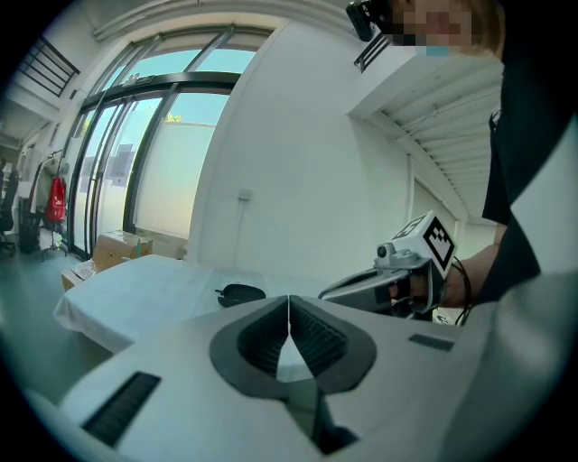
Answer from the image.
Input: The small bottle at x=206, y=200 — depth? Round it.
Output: I'd need a view that shows the small bottle, and this one doesn't.
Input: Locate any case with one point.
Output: x=240, y=291
